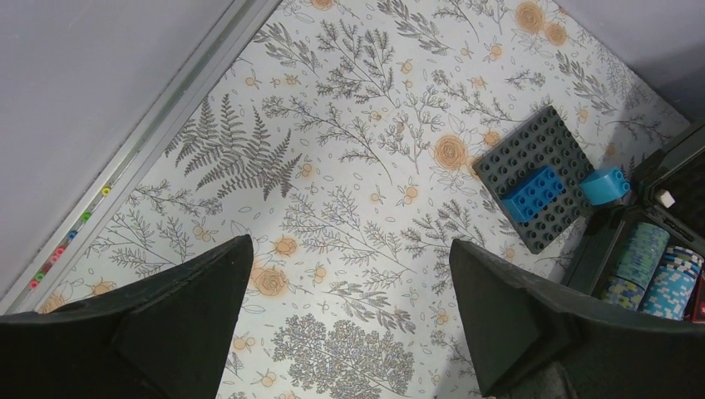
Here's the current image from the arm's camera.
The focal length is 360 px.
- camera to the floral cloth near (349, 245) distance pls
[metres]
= 0.380
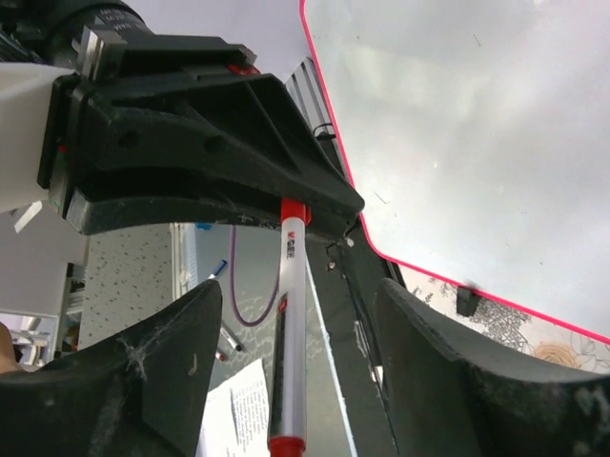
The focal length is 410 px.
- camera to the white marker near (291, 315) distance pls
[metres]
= 0.134
